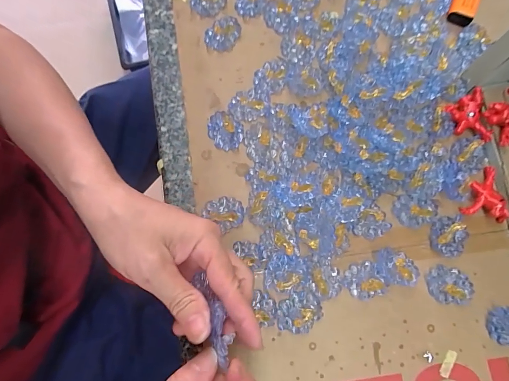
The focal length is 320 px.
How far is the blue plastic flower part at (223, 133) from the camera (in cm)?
29.3
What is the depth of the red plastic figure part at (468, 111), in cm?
28.7
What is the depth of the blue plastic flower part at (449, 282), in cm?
26.3
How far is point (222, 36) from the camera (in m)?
0.30
